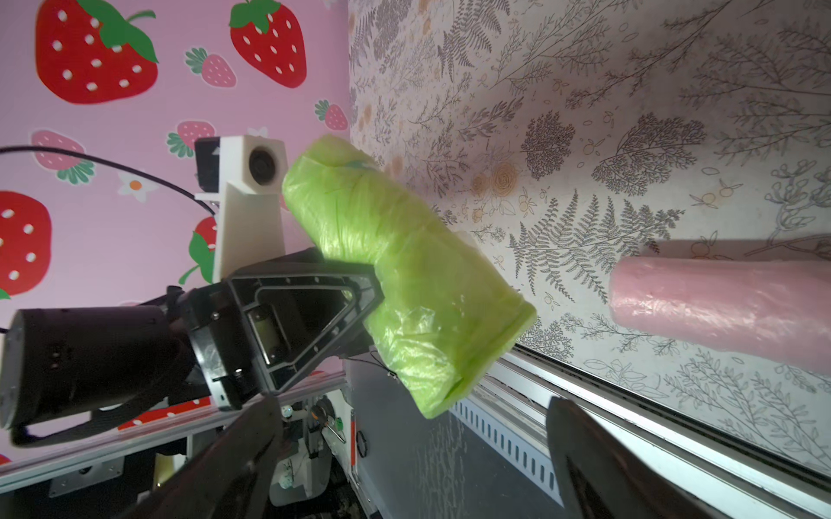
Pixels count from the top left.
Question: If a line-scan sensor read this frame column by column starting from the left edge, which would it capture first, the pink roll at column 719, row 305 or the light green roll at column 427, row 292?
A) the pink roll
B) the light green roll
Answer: B)

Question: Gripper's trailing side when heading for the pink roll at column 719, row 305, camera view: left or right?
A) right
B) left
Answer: B)

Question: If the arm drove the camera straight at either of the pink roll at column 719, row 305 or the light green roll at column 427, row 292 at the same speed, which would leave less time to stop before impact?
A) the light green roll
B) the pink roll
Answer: A)

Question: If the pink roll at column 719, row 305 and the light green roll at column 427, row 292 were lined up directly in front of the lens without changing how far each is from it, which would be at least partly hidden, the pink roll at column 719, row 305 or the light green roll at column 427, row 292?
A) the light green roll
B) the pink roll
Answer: B)

